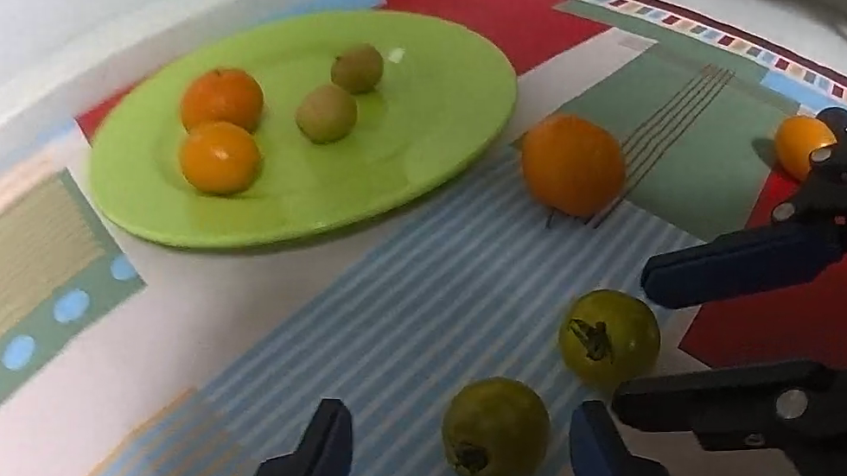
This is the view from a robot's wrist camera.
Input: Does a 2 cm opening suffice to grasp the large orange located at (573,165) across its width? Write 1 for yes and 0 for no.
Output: 0
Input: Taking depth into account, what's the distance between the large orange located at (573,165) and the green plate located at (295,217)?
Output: Straight-line distance, the large orange located at (573,165) to the green plate located at (295,217): 9.9 cm.
